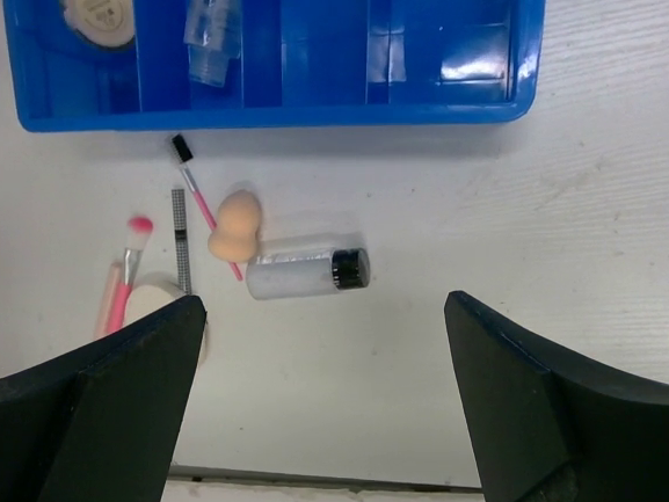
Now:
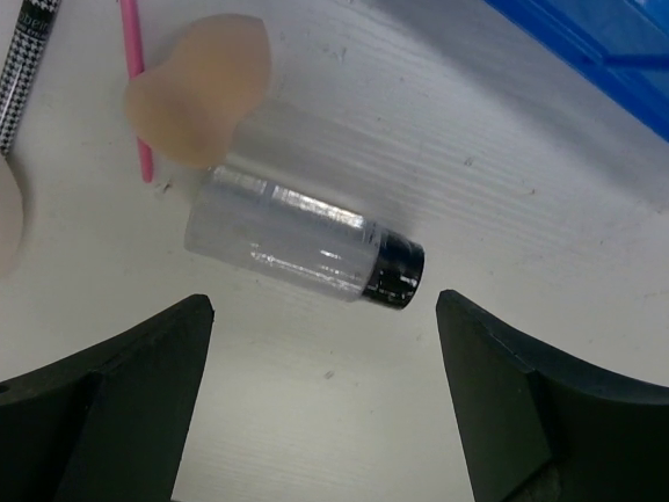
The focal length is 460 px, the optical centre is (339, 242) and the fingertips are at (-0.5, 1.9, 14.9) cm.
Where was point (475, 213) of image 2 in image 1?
[391, 217]
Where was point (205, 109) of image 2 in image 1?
[232, 234]
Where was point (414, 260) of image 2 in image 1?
[352, 256]
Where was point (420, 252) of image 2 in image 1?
[356, 251]
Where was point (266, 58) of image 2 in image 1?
[253, 201]
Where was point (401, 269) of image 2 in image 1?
[346, 263]
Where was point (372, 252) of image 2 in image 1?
[328, 262]
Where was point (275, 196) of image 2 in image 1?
[276, 261]
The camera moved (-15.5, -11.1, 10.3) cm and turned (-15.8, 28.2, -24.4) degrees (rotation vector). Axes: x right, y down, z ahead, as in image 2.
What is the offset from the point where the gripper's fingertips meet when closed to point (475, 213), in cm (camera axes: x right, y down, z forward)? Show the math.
Match in image 1: (391, 217)
Lens distortion: small
Corrected for the turn = (391, 217) rotated by (15.8, -28.2, 24.4) degrees = (195, 55)
Shift in x = 195 - 475 = -280 px
Pixels from centre = 195 - 339 = -144 px
Depth = (focal length * move right - pixels from centre * move ahead) / shift = (460 * (-15.5) - (-144) * 10.3) / (-280) = (-7130 - (-1483.2)) / (-280) = -5646.8 / (-280) = 20.2 cm
Right of the camera = (x - centre x) * depth / focal length = (475 - 339) * 20.2 / 460 = 6.0 cm
Down from the camera = (y - centre y) * depth / focal length = (213 - 242) * 20.2 / 460 = -1.3 cm
From the fingertips = (right, down, depth) - fingertips = (6.0, -1.3, 20.2) - (-0.5, 1.9, 14.9) = (6.5, -3.2, 5.3) cm
Between the fingers? no
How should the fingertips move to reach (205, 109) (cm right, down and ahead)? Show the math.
Match in image 1: (232, 234)
Lens distortion: small
Corrected for the turn = (232, 234) rotated by (15.8, -28.2, 24.4) degrees = (-24, -40)
Shift in x = -24 - 205 = -229 px
Pixels from centre = -24 - 339 = -363 px
Depth = (focal length * move right - pixels from centre * move ahead) / shift = (460 * (-15.5) - (-363) * 10.3) / (-229) = (-7130 - (-3738.9)) / (-229) = -3391.1 / (-229) = 14.8 cm
Right of the camera = (x - centre x) * depth / focal length = (205 - 339) * 14.8 / 460 = -4.3 cm
Down from the camera = (y - centre y) * depth / focal length = (109 - 242) * 14.8 / 460 = -4.3 cm
From the fingertips = (right, down, depth) - fingertips = (-4.3, -4.3, 14.8) - (-0.5, 1.9, 14.9) = (-3.8, -6.2, -0.1) cm
Between the fingers? no
